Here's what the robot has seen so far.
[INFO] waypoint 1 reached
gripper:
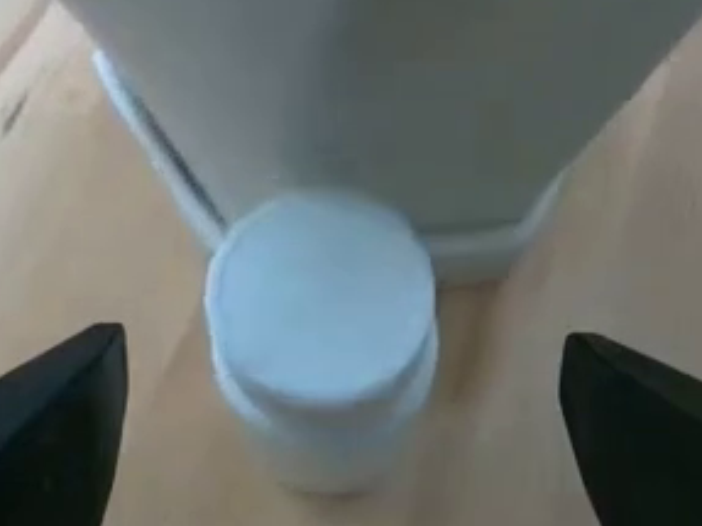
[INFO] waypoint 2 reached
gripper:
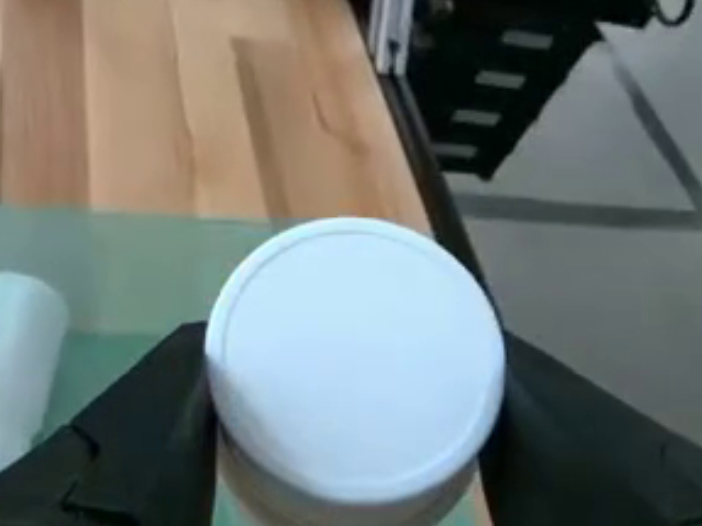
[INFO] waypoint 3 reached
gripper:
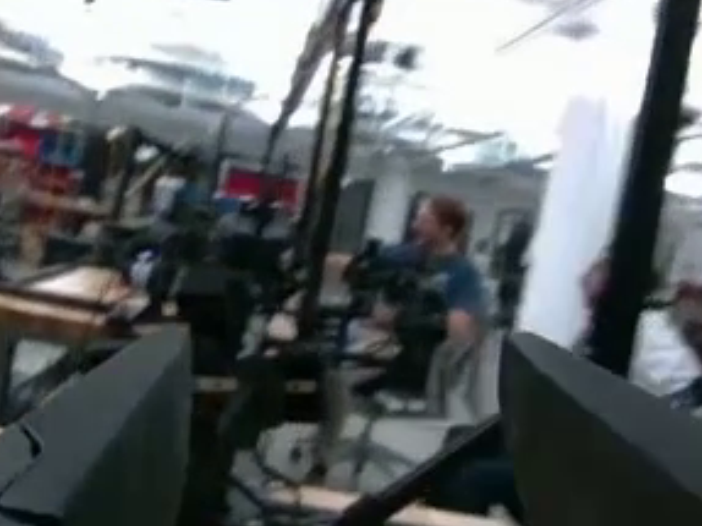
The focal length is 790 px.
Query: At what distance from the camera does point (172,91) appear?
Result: 529.1 centimeters from the camera.
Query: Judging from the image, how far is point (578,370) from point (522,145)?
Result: Close to 522.5 centimeters.
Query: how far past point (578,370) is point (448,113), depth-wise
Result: About 503.5 centimeters further away.
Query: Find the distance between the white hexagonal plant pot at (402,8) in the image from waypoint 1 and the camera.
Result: 8.9 centimeters or so.
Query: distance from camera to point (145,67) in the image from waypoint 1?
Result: Close to 11.9 centimeters.
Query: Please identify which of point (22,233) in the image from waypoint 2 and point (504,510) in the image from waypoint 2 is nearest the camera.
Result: Point (504,510) in the image from waypoint 2, by the look of it.
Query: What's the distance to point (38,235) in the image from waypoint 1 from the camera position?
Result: Approximately 20.3 centimeters.
